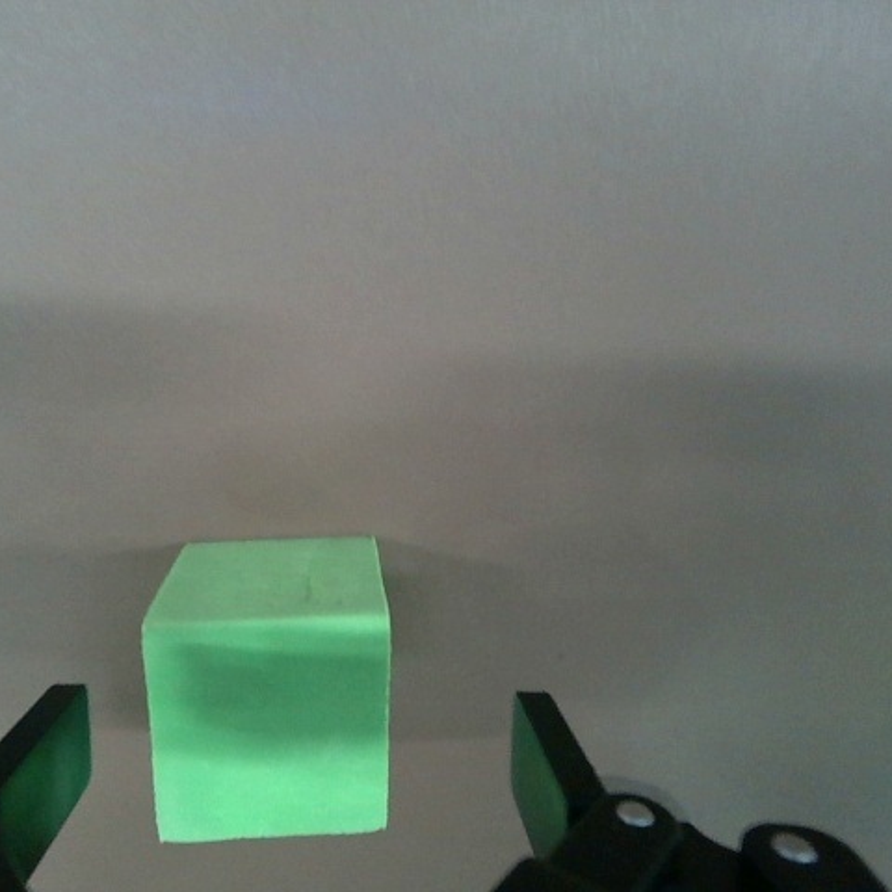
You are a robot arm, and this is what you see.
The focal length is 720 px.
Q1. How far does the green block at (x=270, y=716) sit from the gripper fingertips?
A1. Looks like 8 mm.

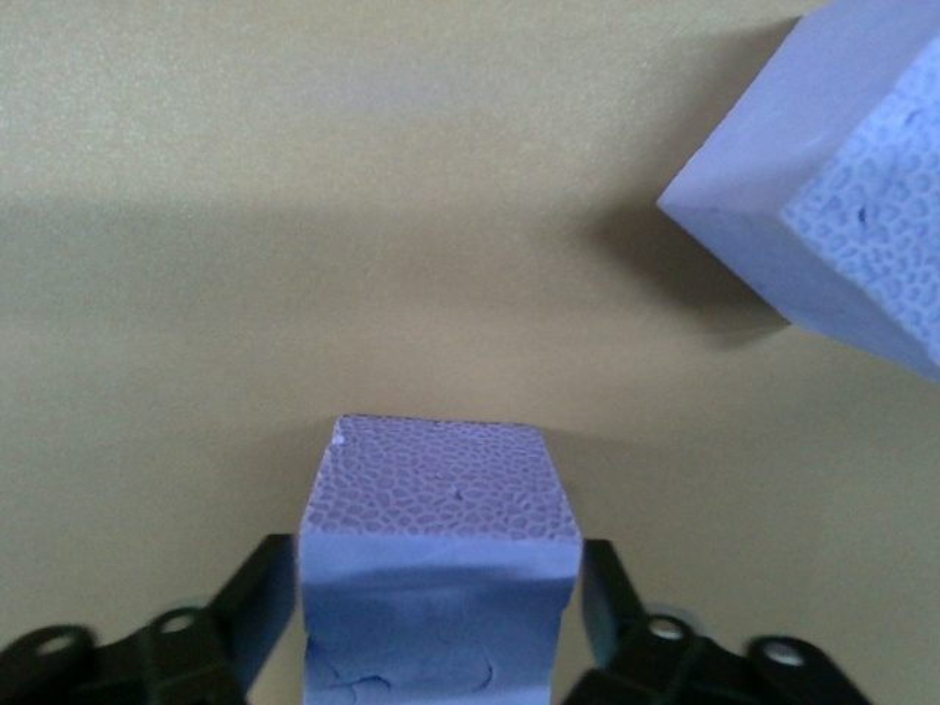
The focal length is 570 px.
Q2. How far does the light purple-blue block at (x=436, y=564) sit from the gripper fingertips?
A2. Looks like 53 mm.

